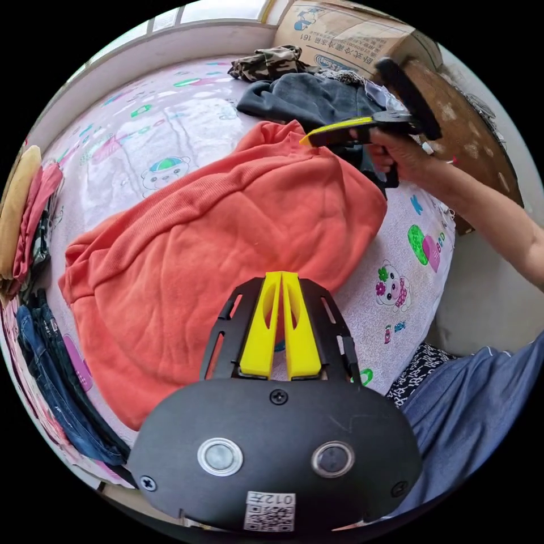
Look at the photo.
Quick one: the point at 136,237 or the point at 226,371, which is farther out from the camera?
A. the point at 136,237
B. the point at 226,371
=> A
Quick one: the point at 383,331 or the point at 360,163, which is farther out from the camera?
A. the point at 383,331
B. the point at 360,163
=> B
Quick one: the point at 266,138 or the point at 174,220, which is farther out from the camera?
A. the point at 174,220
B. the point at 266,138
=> B
